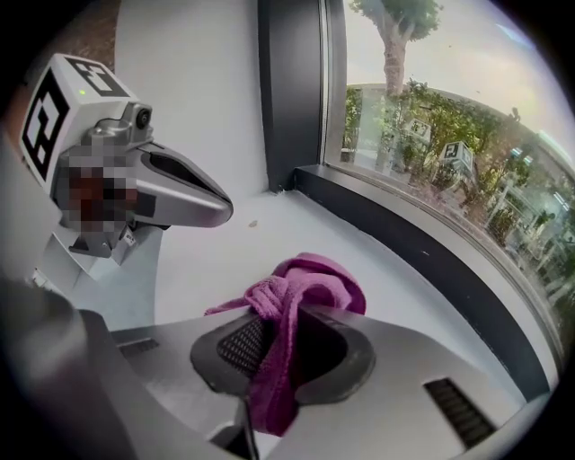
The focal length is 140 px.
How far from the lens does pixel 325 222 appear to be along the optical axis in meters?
0.21

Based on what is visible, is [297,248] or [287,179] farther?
[287,179]

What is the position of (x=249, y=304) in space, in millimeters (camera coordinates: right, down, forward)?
(-27, 51, 89)

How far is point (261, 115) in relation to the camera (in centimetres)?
21.0

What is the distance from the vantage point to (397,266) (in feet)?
0.46

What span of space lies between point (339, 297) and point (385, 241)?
11.2 centimetres

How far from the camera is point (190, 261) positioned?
0.537 ft

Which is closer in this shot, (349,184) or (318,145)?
(349,184)

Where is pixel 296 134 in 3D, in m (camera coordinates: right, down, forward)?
(0.019, -0.191, 0.229)

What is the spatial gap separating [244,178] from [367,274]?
0.28 meters

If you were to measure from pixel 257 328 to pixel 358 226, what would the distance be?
7.39 inches

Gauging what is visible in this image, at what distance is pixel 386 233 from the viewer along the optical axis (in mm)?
155

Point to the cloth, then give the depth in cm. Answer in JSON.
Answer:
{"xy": [287, 305], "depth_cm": 8.8}

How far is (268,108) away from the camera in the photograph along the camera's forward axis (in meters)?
0.19

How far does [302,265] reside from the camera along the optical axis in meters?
0.12

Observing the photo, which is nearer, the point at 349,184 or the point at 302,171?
the point at 349,184

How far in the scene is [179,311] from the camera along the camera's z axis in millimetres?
112

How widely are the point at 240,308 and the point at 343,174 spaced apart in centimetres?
27.1
